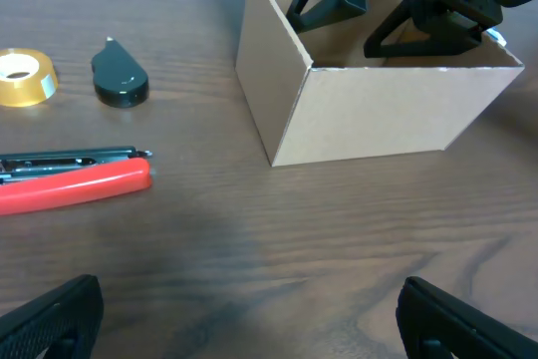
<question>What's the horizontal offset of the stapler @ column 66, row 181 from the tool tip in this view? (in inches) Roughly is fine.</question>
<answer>For the stapler @ column 66, row 181: 5in to the left.</answer>
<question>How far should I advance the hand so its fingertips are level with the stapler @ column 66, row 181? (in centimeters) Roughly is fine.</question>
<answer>Still 12cm.</answer>
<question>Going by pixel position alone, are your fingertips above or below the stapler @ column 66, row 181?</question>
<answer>The fingertips appear below the stapler @ column 66, row 181 in the picture.</answer>
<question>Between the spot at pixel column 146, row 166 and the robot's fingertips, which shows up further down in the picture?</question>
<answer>In the picture, the robot's fingertips appear further down.</answer>
